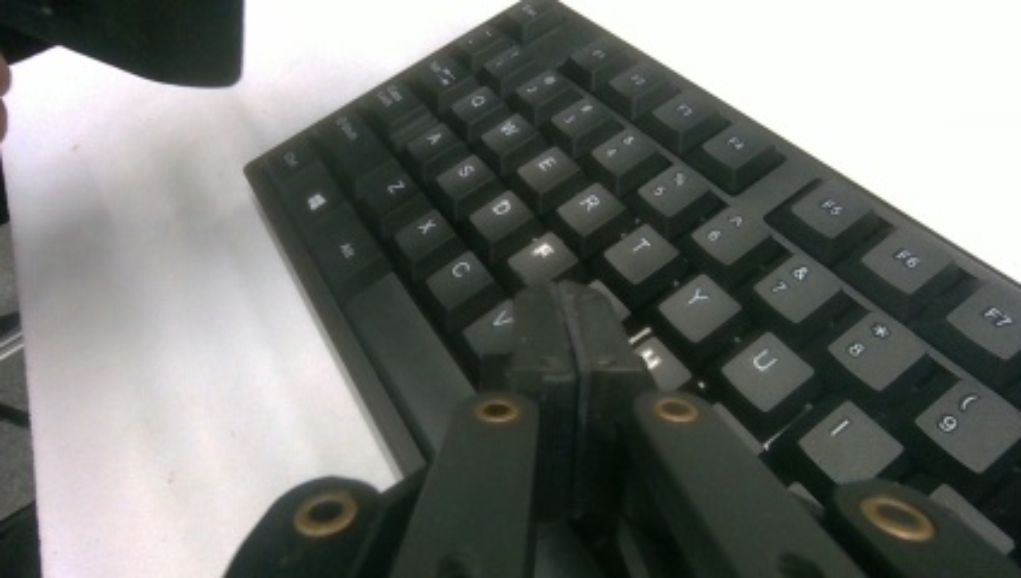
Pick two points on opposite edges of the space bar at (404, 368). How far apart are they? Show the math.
Real size ≈ 1.6 cm
Edge pixels: (383, 381), (441, 347)
Size in the image = √((441 - 383)² + (381 - 347)²) = 67 px
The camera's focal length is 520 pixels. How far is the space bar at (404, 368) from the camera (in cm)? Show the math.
Distance = focal length · real size / size in the image = 520 · 1.6 / 67 = 12.4 cm
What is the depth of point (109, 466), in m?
0.14
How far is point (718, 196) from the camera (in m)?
0.13
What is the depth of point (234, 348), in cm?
15.3
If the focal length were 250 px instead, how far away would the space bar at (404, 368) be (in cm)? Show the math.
Distance = focal length · real size / size in the image = 250 · 1.6 / 67 = 6.0 cm
